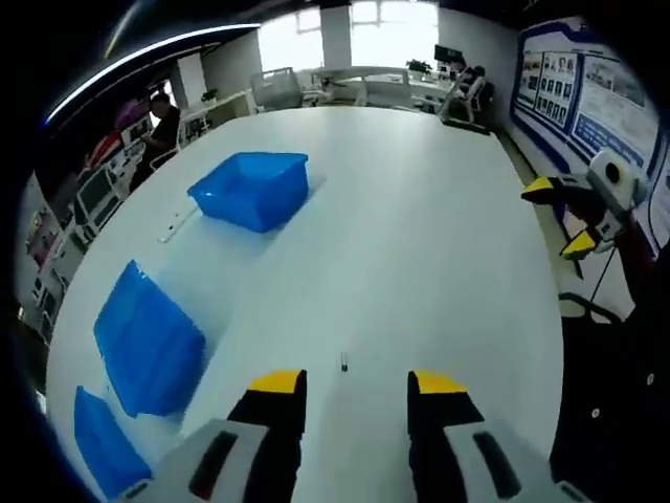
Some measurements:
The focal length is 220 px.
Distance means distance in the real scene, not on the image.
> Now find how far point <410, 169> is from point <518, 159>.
318.7 cm
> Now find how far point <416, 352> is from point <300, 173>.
25.7 cm
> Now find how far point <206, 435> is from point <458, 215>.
32.0 cm
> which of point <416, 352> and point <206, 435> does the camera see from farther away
point <416, 352>
